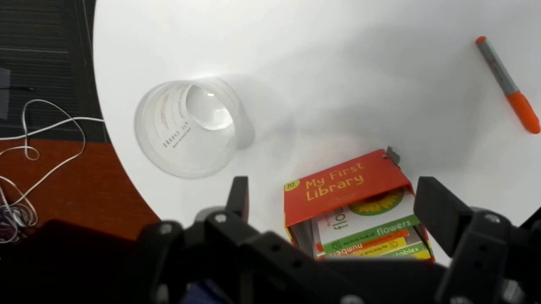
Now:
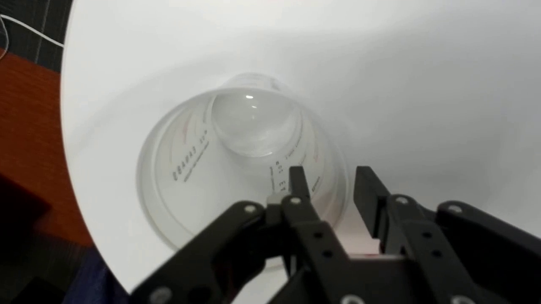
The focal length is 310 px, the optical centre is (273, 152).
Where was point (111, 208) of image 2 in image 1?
[161, 193]
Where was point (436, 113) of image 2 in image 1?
[324, 51]
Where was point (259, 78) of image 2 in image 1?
[206, 78]
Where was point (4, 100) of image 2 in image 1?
[95, 178]
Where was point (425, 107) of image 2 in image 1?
[314, 50]
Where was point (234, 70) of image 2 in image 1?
[190, 80]
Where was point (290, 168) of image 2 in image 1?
moved
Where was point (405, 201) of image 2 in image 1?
on the gripper
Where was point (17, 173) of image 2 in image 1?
[123, 229]
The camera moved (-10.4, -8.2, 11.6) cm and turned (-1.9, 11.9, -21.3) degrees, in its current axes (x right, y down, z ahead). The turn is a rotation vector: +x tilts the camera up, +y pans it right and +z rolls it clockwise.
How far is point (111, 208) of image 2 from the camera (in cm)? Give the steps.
In image 1: (161, 193)
Lens distortion: small
Corrected for the turn = (161, 193) rotated by (1.9, -11.9, 21.3) degrees = (76, 126)
Parallax in y = 126 − 208 = -82 px
Pixels from centre = 126 − 152 = -26 px
Depth = (focal length × move down − pixels from centre × move ahead) / parallax = (310 × (-8.2) − (-26) × 11.6) / (-82) = (-2542 − (-301.6)) / (-82) = -2240.4 / (-82) = 27.3 cm
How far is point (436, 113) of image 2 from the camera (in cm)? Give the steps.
In image 1: (324, 51)
Lens distortion: small
Corrected for the turn = (324, 51) rotated by (1.9, -11.9, 21.3) degrees = (295, 56)
Parallax in x = 295 − 436 = -141 px
Pixels from centre = 295 − 273 = 22 px
Depth = (focal length × move right − pixels from centre × move ahead) / parallax = (310 × (-10.4) − 22 × 11.6) / (-141) = (-3224 − 255.2) / (-141) = -3479.2 / (-141) = 24.7 cm
